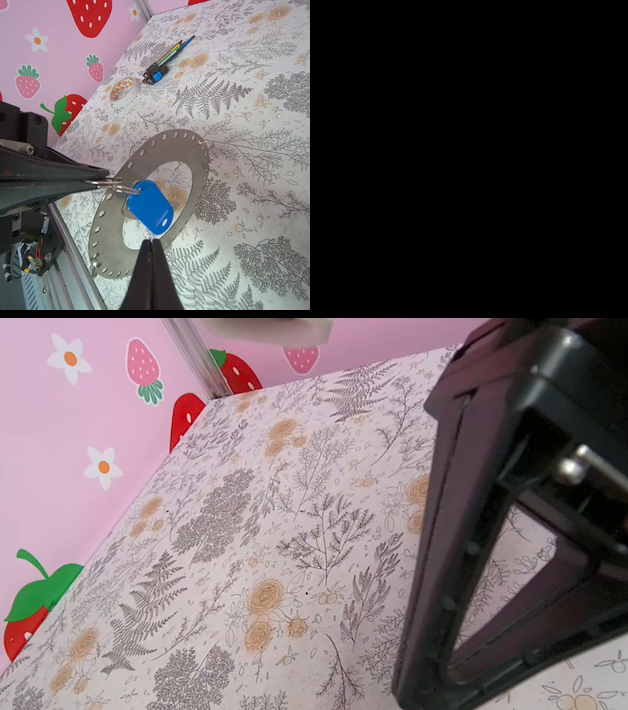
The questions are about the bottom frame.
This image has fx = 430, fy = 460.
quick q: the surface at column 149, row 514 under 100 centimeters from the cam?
yes
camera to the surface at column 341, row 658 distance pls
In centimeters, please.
It's about 32.9 centimeters away.
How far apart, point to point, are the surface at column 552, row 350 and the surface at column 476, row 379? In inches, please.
Approximately 1.0 inches.
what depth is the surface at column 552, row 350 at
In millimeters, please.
Maybe 89 millimeters.
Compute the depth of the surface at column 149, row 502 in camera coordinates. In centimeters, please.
Estimated at 63.7 centimeters.
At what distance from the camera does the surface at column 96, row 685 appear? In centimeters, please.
Depth: 41.9 centimeters.
